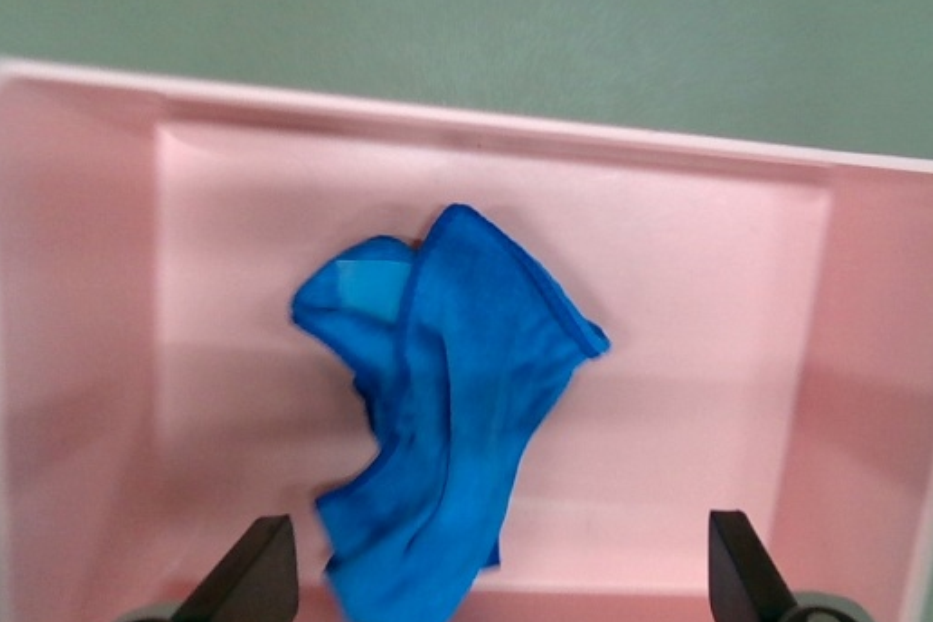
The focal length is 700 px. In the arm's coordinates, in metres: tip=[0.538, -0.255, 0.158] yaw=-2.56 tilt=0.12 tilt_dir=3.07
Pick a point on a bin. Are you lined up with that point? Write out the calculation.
Bin: at (870, 342)
Spot straight below the gripper: (489, 355)
Gap right in the image ~ 0.159 m
Gap up in the image ~ 0.003 m
Image right, in the arm's axes = (cos(yaw), sin(yaw)) = (cos(-2.56), sin(-2.56)) = (-0.836, -0.549)
Image up, in the arm's axes = (-sin(yaw), cos(yaw)) = (0.549, -0.836)
Move = gap right * image right + gap up * image up = 0.159 * (-0.836, -0.549) + 0.003 * (0.549, -0.836) = (-0.131, -0.090) m
Goal = tip + move = (0.538, -0.255) + (-0.131, -0.090) = (0.407, -0.345) m
Length of the move = sqrt((-0.131)**2 + (-0.090)**2) = 0.159 m
Lined up (within 0.02 m)? 0.159 >= 0.02, so no
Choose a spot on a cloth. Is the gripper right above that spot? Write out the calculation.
Cloth: at (445, 413)
Spot straight below the gripper: (489, 355)
Gap right in the image ~ -0.018 m
Gap up in the image ~ -0.023 m
Image right, in the arm's axes = (cos(yaw), sin(yaw)) = (cos(-2.56), sin(-2.56)) = (-0.836, -0.549)
Image up, in the arm's axes = (-sin(yaw), cos(yaw)) = (0.549, -0.836)
Move = gap right * image right + gap up * image up = -0.018 * (-0.836, -0.549) + (-0.023) * (0.549, -0.836) = (0.002, 0.029) m
Goal = tip + move = (0.538, -0.255) + (0.002, 0.029) = (0.540, -0.226) m
Length of the move = sqrt(0.002**2 + 0.029**2) = 0.029 m
Lined up (within 0.02 m)? 0.029 >= 0.02, so no
